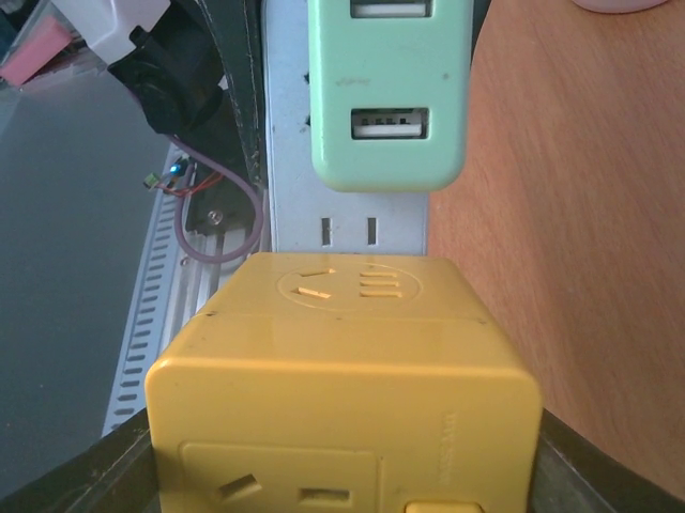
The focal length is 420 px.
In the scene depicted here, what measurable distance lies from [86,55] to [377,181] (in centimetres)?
79.3

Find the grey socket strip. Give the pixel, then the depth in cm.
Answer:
(289, 214), 11.5 cm

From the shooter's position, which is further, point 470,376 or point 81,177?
point 81,177

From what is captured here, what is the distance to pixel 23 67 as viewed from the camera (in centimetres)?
69.7

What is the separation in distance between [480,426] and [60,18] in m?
0.872

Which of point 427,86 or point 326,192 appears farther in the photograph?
point 326,192

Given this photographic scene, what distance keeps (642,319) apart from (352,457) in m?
0.263

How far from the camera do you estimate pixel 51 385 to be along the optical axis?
375mm

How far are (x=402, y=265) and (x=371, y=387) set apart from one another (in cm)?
4.9

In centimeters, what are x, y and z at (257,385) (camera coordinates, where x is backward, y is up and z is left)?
(-6.4, -2.0, 1.3)

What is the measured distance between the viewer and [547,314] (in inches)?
10.80

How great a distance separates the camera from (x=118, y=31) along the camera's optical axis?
0.292 m

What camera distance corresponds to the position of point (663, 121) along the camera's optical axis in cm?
31.3

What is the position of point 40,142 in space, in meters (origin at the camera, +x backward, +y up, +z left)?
(-0.598, 0.159, 0.430)

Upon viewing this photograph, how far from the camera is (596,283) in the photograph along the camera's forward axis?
0.897 ft

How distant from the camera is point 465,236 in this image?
32.0cm

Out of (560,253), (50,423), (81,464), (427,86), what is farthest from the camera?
(50,423)

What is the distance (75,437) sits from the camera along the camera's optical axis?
34.2 cm
